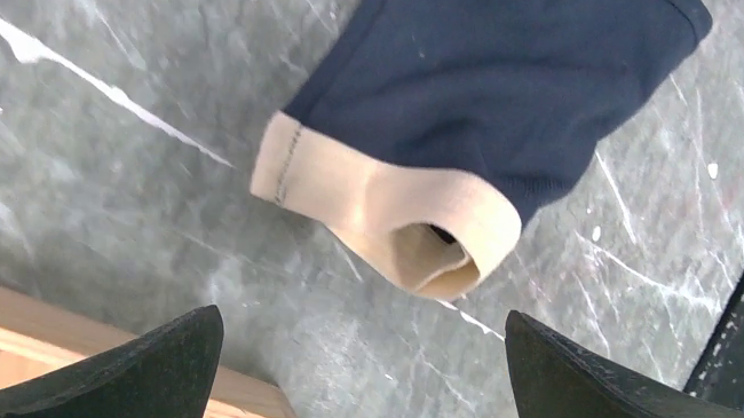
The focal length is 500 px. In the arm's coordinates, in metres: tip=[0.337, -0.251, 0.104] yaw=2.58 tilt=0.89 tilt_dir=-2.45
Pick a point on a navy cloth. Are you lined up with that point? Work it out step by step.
Navy cloth: at (479, 79)
Going straight down, the gripper lands at: (298, 287)
Offset right in the picture ≈ 0.087 m
Offset up in the picture ≈ 0.103 m
Picture right, in the arm's axes = (cos(yaw), sin(yaw)) = (cos(2.58), sin(2.58)) = (-0.846, 0.533)
Picture up, in the arm's axes = (-sin(yaw), cos(yaw)) = (-0.533, -0.846)
Move = offset right * picture right + offset up * picture up = 0.087 * (-0.846, 0.533) + 0.103 * (-0.533, -0.846) = (-0.129, -0.041) m
Target = tip + move = (0.337, -0.251) + (-0.129, -0.041) = (0.208, -0.292) m
Distance to move = sqrt((-0.129)^2 + (-0.041)^2) = 0.135 m
Lined up (within 0.02 m)? 0.135 >= 0.02, so no
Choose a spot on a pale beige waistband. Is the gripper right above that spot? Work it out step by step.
Pale beige waistband: at (378, 202)
Going straight down, the gripper lands at: (298, 287)
Offset right in the picture ≈ 0.029 m
Offset up in the picture ≈ 0.039 m
Picture right, in the arm's axes = (cos(yaw), sin(yaw)) = (cos(2.58), sin(2.58)) = (-0.846, 0.533)
Picture up, in the arm's axes = (-sin(yaw), cos(yaw)) = (-0.533, -0.846)
Move = offset right * picture right + offset up * picture up = 0.029 * (-0.846, 0.533) + 0.039 * (-0.533, -0.846) = (-0.045, -0.018) m
Target = tip + move = (0.337, -0.251) + (-0.045, -0.018) = (0.292, -0.269) m
Distance to move = sqrt((-0.045)^2 + (-0.018)^2) = 0.048 m
Lined up (within 0.02 m)? 0.048 >= 0.02, so no
